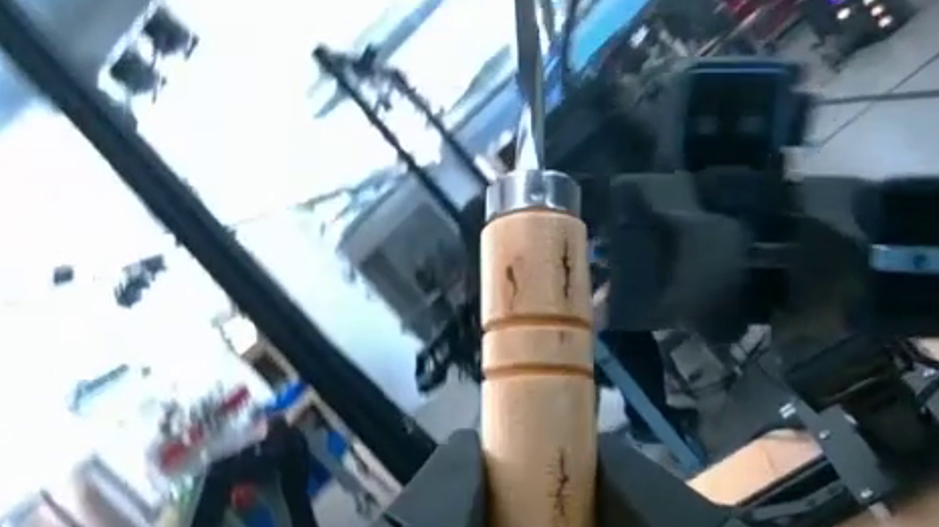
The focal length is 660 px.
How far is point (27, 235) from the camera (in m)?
3.325
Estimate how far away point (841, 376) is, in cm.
52.4
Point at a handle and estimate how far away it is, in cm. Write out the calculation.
Pixel: (536, 311)
Endpoints: (483, 445), (594, 444)
Size in the image = √((594 - 483)² + (445 - 444)²) = 111 px
Physical size ≈ 1.6 cm
Depth = focal length × physical size / size in the image = 660 × 1.6 / 111 = 9.5 cm
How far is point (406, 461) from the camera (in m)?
0.615
